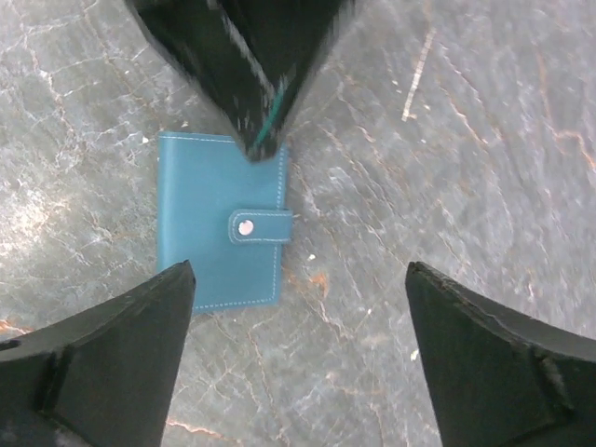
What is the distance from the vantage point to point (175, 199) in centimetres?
22.5

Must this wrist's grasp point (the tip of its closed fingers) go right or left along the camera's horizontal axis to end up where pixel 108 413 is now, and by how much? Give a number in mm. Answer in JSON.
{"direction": "left", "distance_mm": 41}

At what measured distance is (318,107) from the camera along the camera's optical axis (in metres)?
0.267

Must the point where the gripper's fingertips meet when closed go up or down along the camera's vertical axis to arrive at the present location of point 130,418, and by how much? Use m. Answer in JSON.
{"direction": "down", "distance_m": 0.029}

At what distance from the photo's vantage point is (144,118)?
0.226 metres

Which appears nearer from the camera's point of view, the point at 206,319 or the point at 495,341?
the point at 495,341

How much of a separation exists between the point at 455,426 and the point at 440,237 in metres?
0.249

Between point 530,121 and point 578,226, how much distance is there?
0.462ft

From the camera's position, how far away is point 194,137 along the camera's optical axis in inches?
8.79

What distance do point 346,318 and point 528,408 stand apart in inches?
9.69

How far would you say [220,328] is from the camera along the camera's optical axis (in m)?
0.270

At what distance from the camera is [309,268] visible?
0.949ft

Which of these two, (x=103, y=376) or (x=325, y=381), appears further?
(x=325, y=381)

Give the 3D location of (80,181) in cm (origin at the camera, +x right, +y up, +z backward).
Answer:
(-11.8, 2.3, -21.9)

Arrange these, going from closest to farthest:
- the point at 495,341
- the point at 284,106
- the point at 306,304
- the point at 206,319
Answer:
the point at 495,341
the point at 284,106
the point at 206,319
the point at 306,304

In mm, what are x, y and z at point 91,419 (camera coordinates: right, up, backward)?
(-40, -38, -79)

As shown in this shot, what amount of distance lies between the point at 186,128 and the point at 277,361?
0.174m

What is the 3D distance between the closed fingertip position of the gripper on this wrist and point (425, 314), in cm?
4.7

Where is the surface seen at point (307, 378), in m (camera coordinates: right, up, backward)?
(0.008, -0.119, -0.308)

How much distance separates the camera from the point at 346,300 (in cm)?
30.8

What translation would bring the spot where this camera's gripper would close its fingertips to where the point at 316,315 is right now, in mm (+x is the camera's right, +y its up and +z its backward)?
(13, -51, -150)

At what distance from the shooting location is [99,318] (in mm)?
91

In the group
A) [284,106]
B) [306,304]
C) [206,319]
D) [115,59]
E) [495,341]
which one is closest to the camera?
[495,341]

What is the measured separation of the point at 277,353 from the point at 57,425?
0.234 m

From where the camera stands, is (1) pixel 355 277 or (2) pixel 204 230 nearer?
(2) pixel 204 230

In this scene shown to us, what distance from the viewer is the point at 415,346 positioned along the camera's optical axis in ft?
1.143
